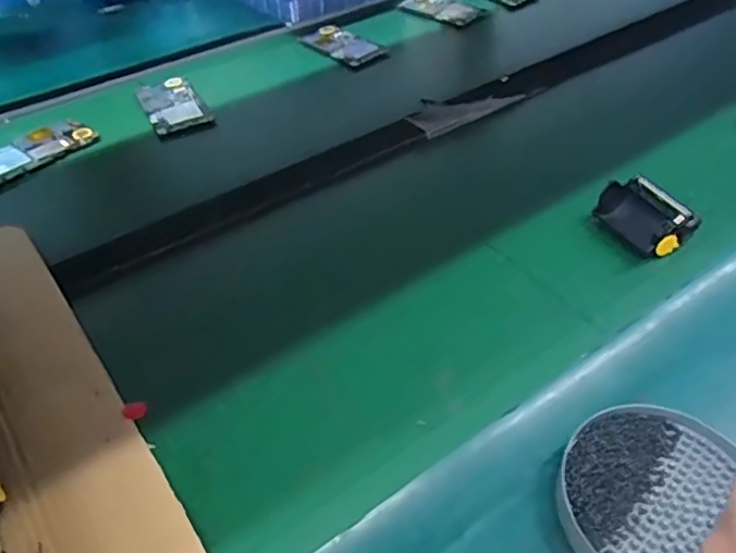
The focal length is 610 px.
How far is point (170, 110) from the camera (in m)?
0.717
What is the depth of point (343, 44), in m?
0.826
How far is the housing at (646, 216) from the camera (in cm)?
52.5
